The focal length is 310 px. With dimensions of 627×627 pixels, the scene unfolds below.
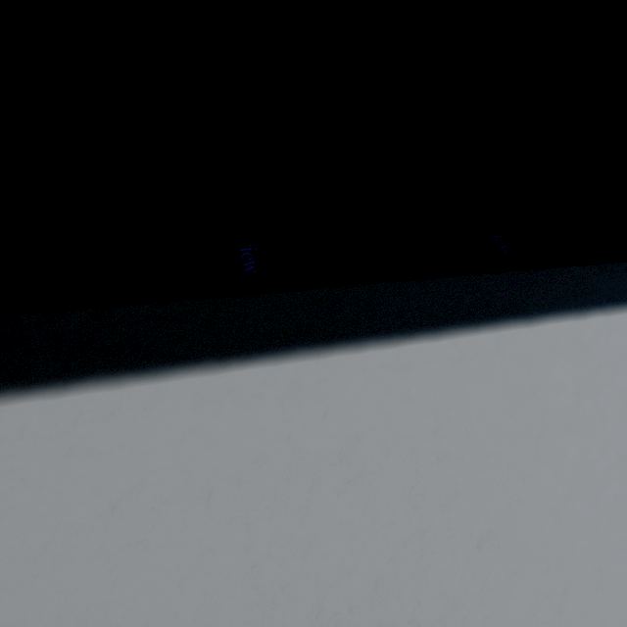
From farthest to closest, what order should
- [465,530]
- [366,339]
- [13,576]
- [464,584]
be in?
[366,339] → [465,530] → [464,584] → [13,576]

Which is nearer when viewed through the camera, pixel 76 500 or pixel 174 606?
pixel 174 606

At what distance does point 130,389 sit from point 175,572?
3.26ft

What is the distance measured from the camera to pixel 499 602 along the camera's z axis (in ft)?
5.53

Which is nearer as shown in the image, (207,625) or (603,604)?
(207,625)

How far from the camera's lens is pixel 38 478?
162cm

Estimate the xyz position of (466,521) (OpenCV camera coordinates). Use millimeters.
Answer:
(916, 1243, 1872)

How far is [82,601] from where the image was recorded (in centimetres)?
142

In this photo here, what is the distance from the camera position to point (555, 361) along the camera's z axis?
8.49 feet

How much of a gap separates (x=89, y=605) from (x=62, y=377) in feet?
3.80

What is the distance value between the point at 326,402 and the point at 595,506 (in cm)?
188

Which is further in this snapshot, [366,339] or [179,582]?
[366,339]

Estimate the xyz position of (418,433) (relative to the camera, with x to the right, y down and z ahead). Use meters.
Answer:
(0.70, 0.80, 2.09)

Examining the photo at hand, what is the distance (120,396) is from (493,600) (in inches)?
93.7

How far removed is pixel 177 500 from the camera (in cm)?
168

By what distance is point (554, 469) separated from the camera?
6.95 ft

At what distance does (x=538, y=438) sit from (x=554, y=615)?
3.13ft

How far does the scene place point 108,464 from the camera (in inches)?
66.8

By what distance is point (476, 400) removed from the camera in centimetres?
229

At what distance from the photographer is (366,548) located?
67.6 inches

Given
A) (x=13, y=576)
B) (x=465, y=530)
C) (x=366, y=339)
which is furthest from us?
(x=366, y=339)

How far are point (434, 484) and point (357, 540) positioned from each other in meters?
0.58

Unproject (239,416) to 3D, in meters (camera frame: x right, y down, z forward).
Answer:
(-0.46, 0.64, 1.94)
